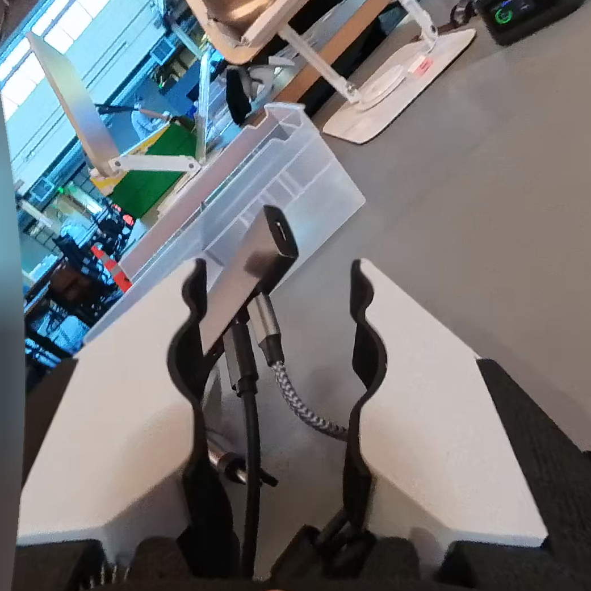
How far does the surface at <547, 6> lie from the point of view of this shot? [inches] Use a full sentence.
Seen from the camera, the surface at <547, 6> lies at a depth of 14.9 inches.

Could you check if the surface at <69, 325> is closer to the camera than 90 inches?
No

Find the distance between the surface at <156, 188> and the surface at <74, 307>. [inches] Use a full sentence.
Measured point to point, the surface at <156, 188> and the surface at <74, 307> are 149.4 inches apart.

Is the surface at <433, 115> less than 8 inches out from the lens?
No

distance the surface at <514, 117> and the surface at <69, 325>
[inches] Use a full sentence.
distance from the surface at <514, 117> to the surface at <69, 325> is roughly 200.5 inches

Give me the range from the camera to the surface at <514, 117>. [inches] Use a full sentence.
From where the picture was taken, the surface at <514, 117> is about 13.2 inches away.

